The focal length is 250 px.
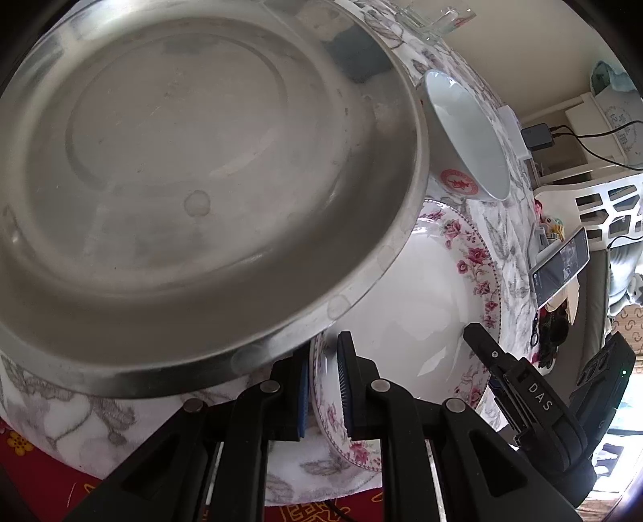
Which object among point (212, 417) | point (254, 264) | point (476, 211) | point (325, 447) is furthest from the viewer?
point (476, 211)

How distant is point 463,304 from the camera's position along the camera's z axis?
0.18 m

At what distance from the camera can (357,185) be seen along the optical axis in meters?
0.10

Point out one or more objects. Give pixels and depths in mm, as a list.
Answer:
- metal pan (193, 169): 82 mm

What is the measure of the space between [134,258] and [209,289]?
32mm

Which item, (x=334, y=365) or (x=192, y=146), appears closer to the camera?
(x=192, y=146)

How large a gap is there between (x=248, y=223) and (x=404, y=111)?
0.09 metres

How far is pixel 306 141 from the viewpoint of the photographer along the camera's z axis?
0.349ft

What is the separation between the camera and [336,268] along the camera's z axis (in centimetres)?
7.4

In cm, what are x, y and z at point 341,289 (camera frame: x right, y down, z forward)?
(0.6, 0.4, 6.8)

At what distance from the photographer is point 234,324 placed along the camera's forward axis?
0.199 feet

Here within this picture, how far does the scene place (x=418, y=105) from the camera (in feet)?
0.32

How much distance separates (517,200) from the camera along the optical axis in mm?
286

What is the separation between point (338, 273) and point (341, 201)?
4.3cm

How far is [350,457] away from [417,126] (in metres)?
0.17

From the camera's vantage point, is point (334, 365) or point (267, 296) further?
point (334, 365)

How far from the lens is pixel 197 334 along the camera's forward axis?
0.06 meters

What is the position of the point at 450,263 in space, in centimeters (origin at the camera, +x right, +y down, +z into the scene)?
(10.0, -1.0, 17.2)
